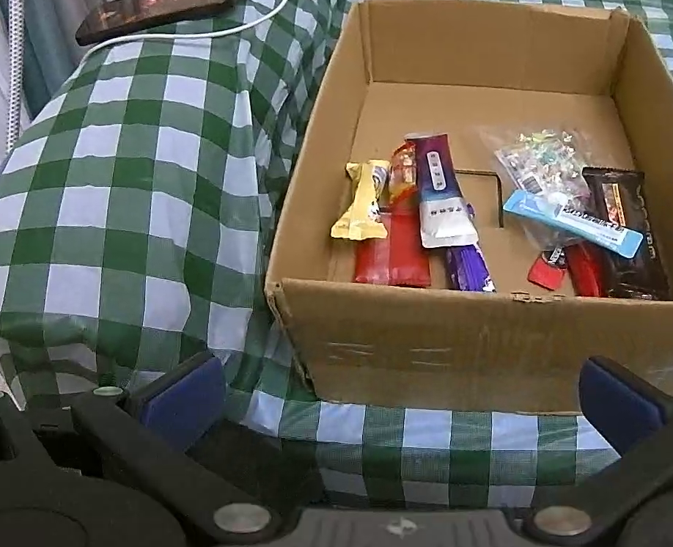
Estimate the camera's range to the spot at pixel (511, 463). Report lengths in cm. about 34.8 cm
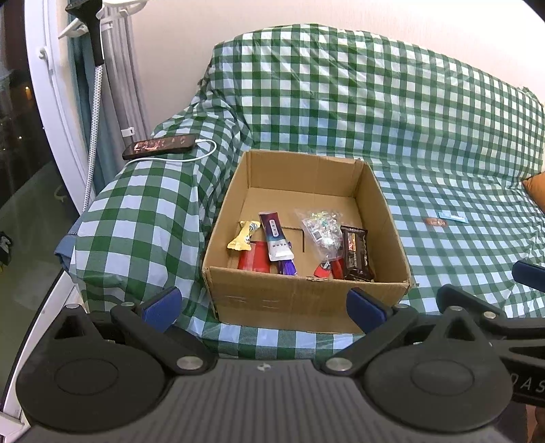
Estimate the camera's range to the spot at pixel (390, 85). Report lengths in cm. about 64.9 cm
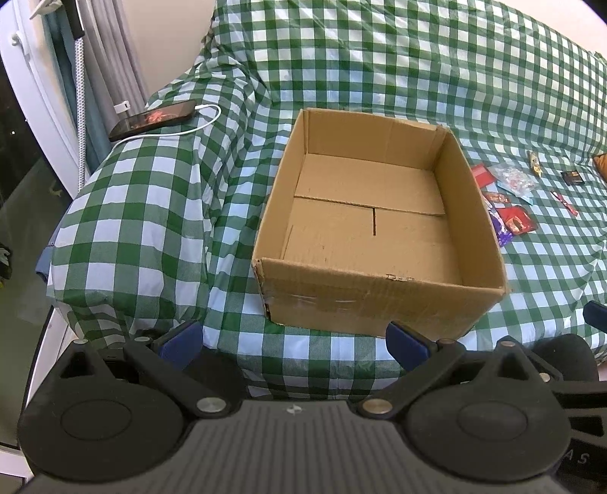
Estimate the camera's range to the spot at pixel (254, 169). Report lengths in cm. about 56.0 cm
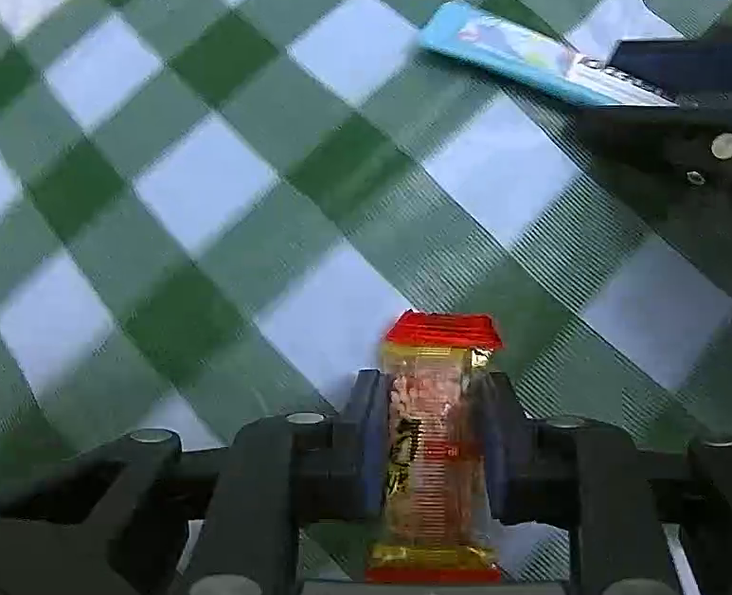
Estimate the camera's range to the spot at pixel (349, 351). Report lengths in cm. about 16.6 cm
